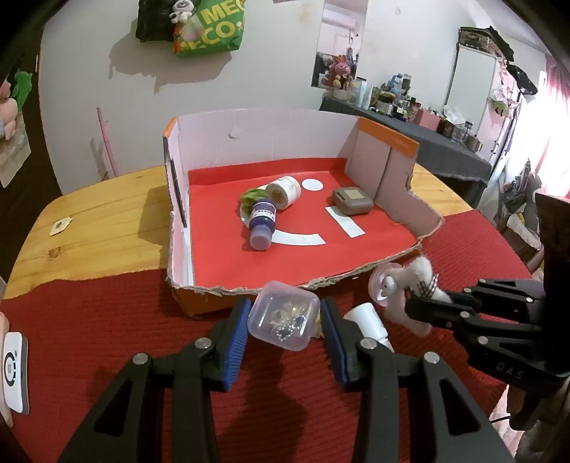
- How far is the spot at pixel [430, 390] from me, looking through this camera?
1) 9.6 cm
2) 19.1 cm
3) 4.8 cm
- 3
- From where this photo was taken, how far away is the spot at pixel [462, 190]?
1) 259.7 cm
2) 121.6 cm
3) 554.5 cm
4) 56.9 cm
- 2
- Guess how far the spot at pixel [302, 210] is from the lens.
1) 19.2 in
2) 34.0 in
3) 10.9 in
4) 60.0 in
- 3
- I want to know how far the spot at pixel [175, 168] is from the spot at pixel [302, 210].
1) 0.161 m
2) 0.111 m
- 1
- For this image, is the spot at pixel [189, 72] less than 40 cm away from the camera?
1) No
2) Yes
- 1
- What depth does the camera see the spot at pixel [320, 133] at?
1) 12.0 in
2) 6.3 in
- 1
